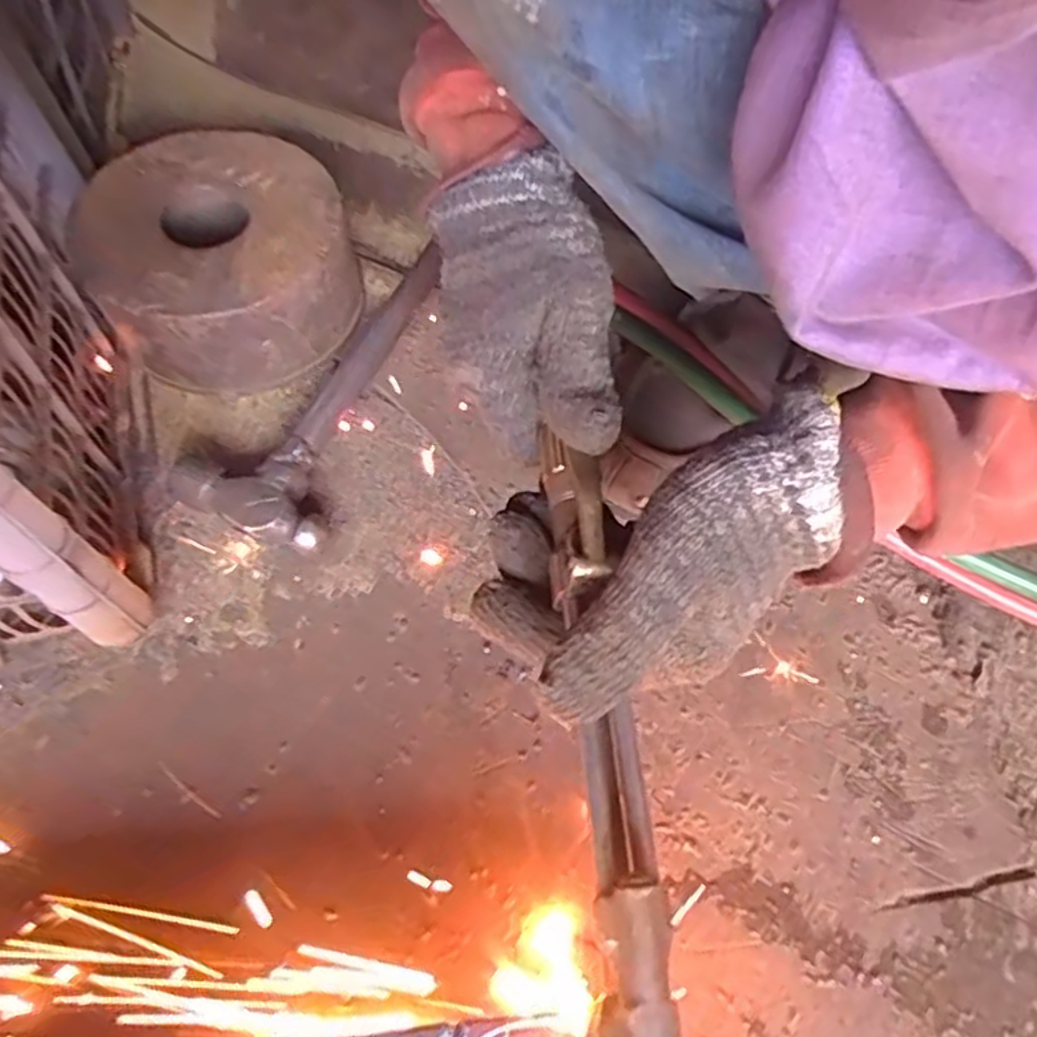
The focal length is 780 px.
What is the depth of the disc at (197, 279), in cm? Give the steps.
Edges: (70, 262), (359, 264)
Actual size: about 20.1 cm
Apparent size = sqrt((359 - 70)^2 + (264 - 262)^2) = 289 px
Depth = focal length * actual size / apparent size = 780 * 20.1 / 289 = 54.2 cm
